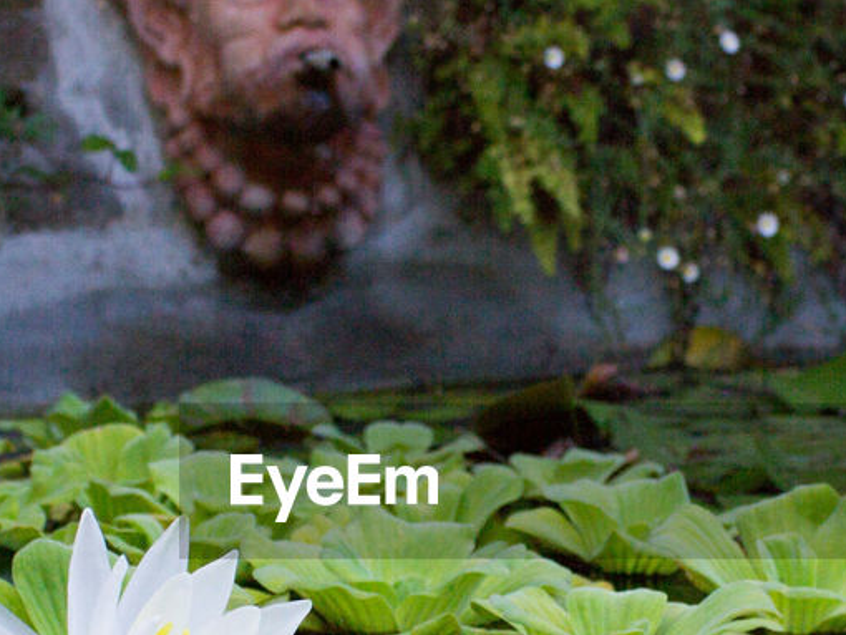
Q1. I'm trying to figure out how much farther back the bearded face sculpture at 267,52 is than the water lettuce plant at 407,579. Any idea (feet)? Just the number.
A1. 3.0

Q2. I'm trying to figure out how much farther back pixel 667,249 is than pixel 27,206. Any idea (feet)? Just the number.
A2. 0.9

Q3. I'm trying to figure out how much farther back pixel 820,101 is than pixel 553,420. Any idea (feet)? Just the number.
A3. 3.4

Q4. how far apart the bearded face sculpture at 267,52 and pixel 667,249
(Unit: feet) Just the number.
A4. 1.6

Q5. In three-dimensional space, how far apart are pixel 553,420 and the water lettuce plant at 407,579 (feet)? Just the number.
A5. 1.3

